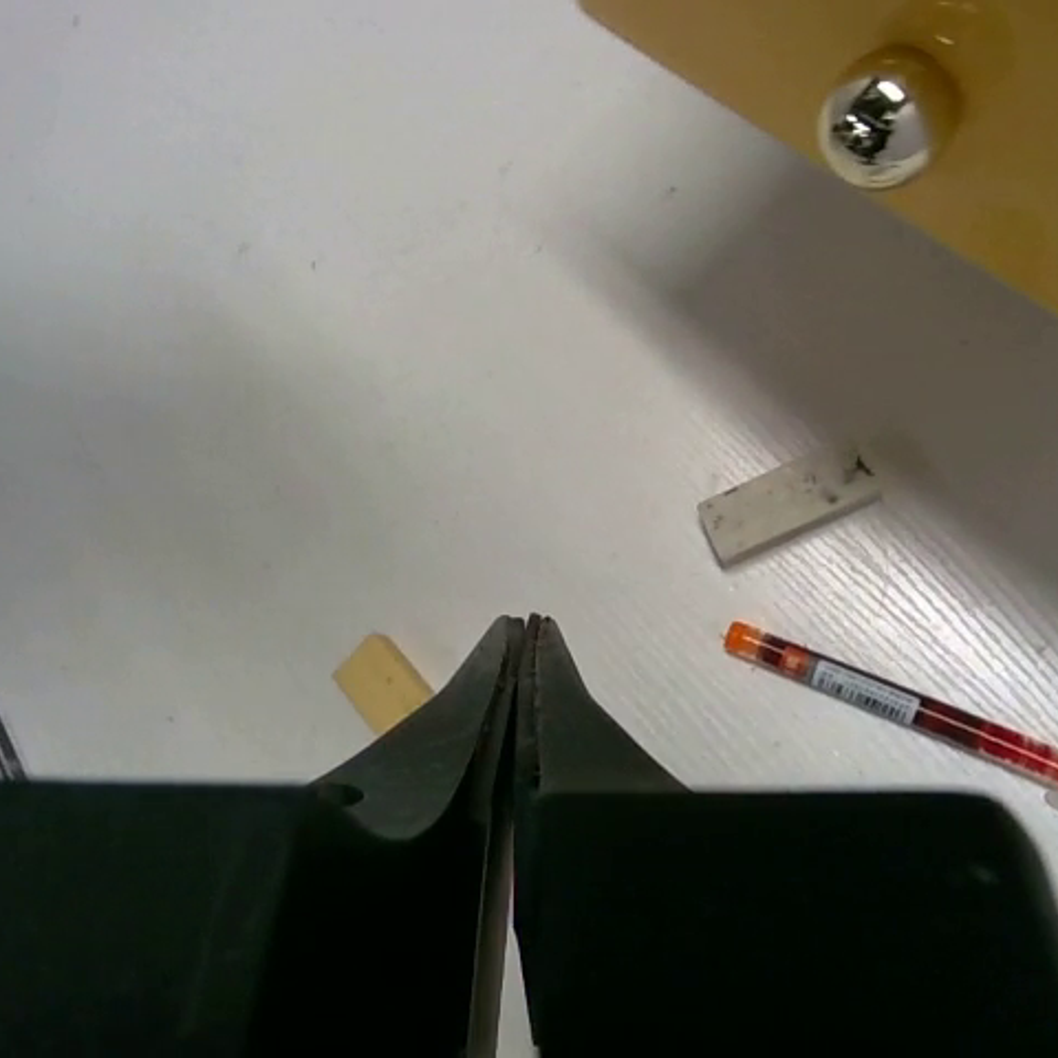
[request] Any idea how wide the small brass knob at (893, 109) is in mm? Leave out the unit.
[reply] 21
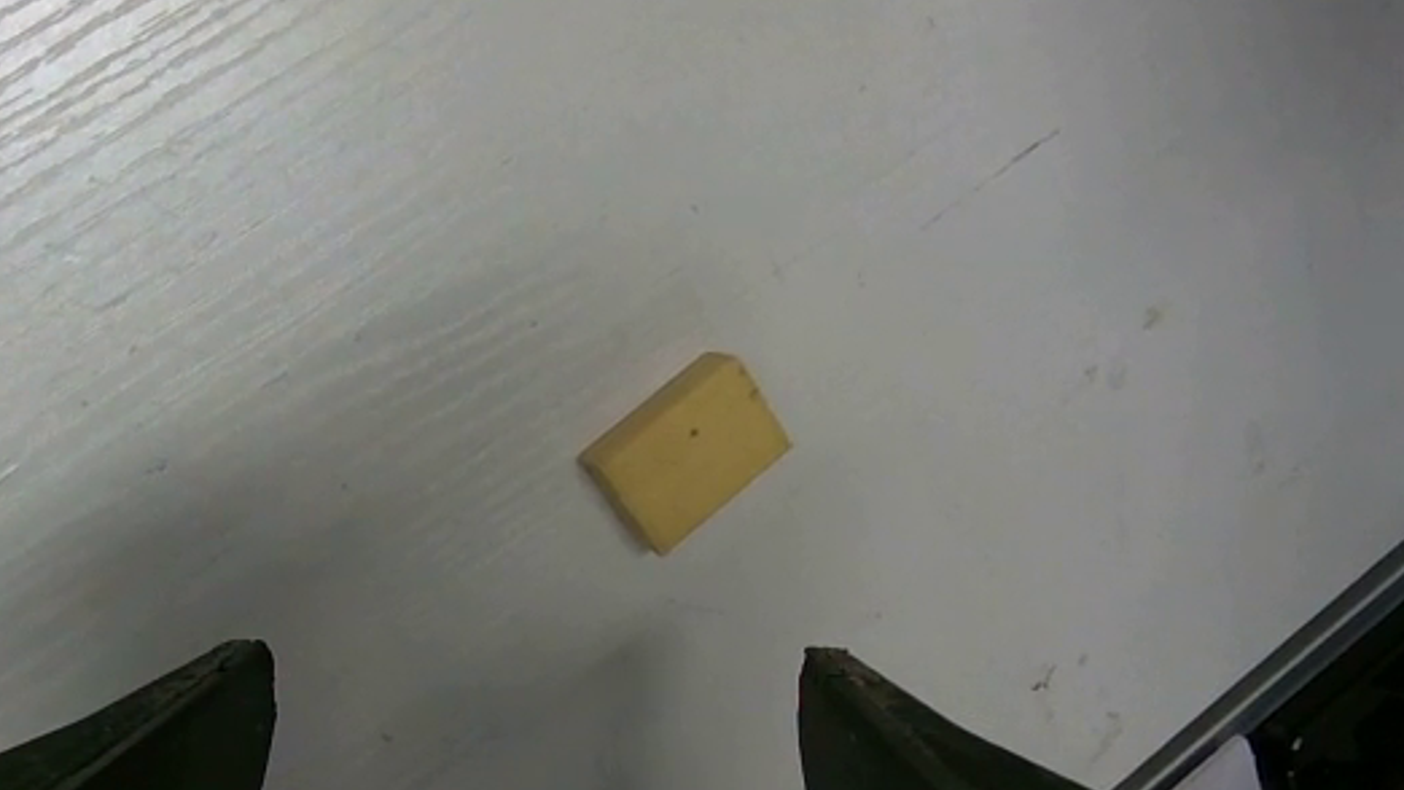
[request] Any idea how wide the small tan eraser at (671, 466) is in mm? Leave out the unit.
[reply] 23
